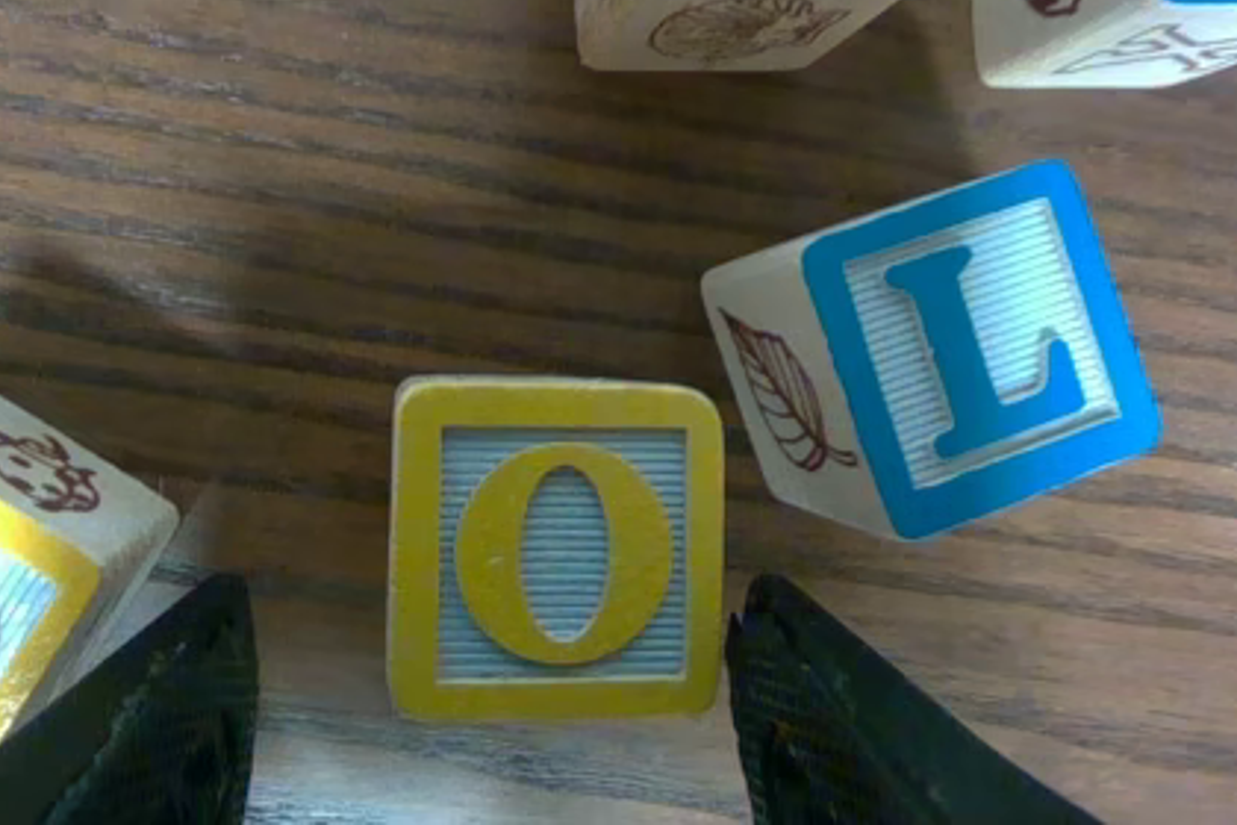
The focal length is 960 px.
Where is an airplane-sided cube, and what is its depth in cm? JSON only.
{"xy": [555, 511], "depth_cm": 8.5}
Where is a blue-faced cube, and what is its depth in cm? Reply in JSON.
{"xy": [923, 328], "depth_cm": 9.0}
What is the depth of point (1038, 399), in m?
0.090
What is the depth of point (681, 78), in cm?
12.1
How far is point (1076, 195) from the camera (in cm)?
9.3
